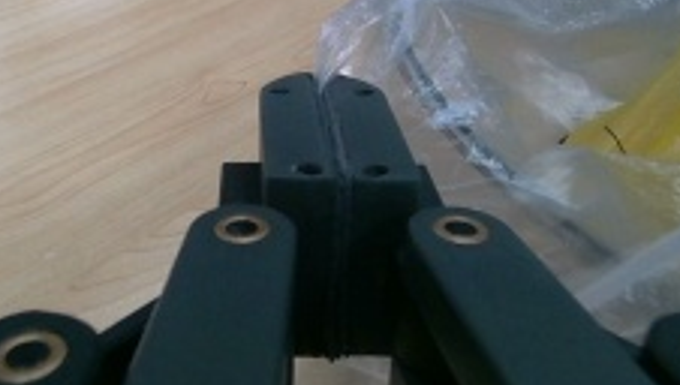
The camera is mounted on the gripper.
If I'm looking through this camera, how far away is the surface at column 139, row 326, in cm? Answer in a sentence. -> It's 7.2 cm away.
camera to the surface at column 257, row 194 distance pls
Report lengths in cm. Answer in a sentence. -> That's 9.7 cm.
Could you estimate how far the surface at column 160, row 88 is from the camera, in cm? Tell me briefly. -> About 33.4 cm.
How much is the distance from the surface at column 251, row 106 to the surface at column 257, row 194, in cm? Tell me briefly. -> 25.1 cm
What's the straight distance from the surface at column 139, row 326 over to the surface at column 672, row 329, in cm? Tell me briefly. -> ~5.4 cm
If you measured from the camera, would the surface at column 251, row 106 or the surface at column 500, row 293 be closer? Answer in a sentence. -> The surface at column 500, row 293 is closest.
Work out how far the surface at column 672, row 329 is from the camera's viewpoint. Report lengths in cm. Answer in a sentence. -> The depth is 6.6 cm.
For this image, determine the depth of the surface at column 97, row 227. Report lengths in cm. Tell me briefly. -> Approximately 26.4 cm.
